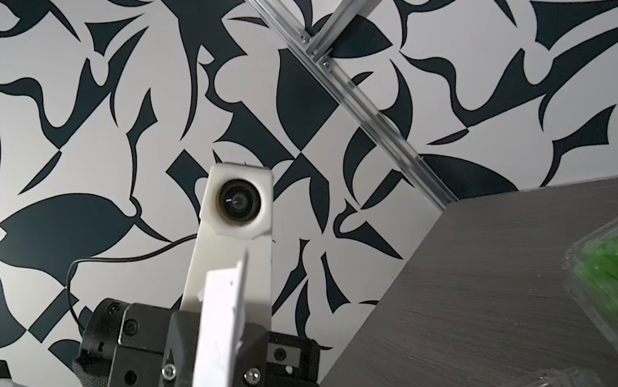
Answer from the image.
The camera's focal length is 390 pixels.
### 32 centimetres — is the surface at [604, 10] closer than that to the camera?
no

### 100 centimetres — is the surface at [552, 286] closer than that to the camera?
yes

### 43 centimetres — is the surface at [118, 209] closer than that to the camera?
no

### 86 centimetres — is the surface at [600, 82] closer than that to the camera?
yes

### 120 centimetres — is the surface at [462, 361] closer than that to the camera?
yes

